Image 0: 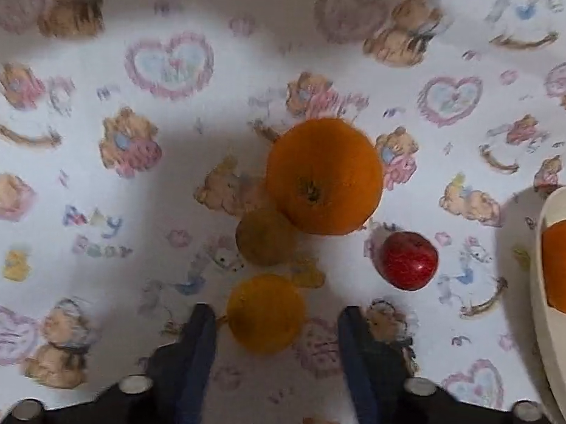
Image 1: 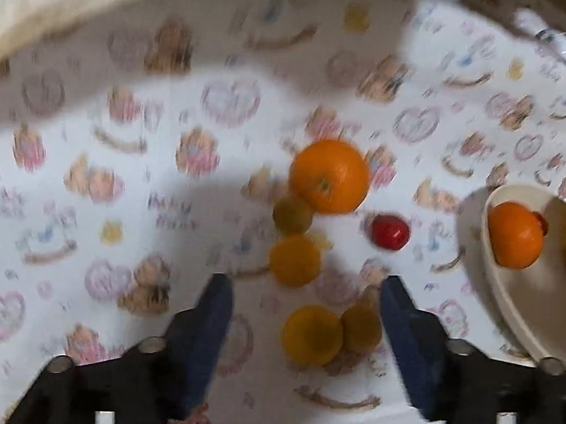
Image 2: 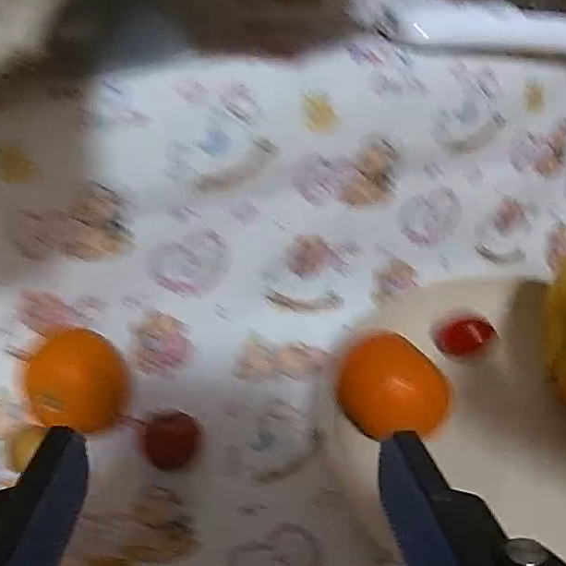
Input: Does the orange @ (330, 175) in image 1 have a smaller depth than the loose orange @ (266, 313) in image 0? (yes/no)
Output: no
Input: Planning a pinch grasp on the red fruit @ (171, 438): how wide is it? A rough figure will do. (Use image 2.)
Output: about 1 inch
